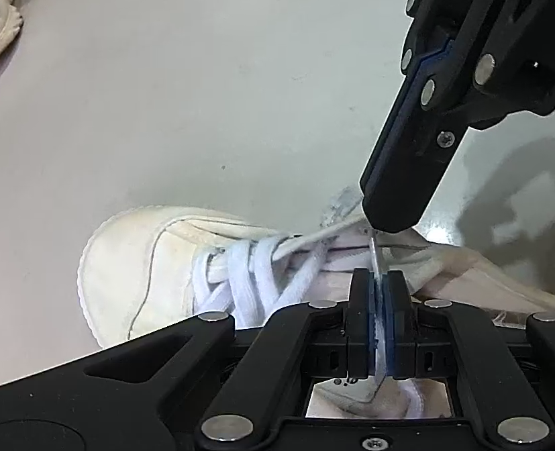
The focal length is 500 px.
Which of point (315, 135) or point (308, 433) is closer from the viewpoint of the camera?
point (308, 433)

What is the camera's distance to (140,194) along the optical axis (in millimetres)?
307

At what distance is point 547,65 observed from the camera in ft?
0.319

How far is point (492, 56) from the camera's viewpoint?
0.347ft

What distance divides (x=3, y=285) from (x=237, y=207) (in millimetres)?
191

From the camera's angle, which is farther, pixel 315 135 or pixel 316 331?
pixel 315 135

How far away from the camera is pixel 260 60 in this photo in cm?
32.0

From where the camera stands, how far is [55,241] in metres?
0.320

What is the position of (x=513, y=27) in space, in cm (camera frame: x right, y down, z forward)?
(5.1, -4.3, 9.6)

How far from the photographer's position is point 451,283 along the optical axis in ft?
0.564

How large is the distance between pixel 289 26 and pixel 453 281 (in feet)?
0.739

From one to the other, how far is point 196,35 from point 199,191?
5.54 inches

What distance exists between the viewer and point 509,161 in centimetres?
22.3

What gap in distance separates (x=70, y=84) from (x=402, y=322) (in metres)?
0.382

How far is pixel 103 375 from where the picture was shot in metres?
0.085

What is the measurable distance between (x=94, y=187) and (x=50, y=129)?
95 millimetres

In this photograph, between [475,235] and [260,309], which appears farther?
[475,235]

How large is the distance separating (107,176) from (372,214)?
216 millimetres

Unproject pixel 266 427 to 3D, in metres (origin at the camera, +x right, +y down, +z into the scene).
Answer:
(-0.002, 0.028, 0.067)

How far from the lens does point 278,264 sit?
18.1 cm

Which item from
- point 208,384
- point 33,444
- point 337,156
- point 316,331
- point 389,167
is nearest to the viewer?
point 33,444

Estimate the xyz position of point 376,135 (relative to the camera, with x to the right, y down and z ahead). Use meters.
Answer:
(0.052, -0.048, 0.261)

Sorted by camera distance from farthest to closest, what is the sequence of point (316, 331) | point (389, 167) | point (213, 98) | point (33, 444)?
point (213, 98)
point (389, 167)
point (316, 331)
point (33, 444)
